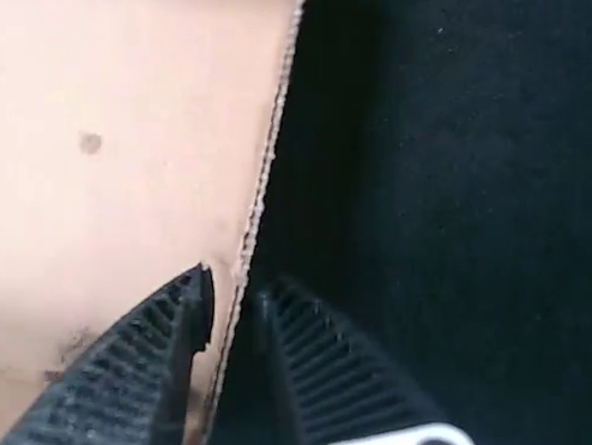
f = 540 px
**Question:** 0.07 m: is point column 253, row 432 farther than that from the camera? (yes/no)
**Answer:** yes

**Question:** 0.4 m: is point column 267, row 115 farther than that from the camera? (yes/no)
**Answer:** no

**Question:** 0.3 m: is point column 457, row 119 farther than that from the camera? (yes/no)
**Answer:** no

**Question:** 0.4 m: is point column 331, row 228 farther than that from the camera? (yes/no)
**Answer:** no

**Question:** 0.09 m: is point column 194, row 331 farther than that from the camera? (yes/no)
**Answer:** yes

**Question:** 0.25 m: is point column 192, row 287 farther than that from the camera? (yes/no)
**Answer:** no

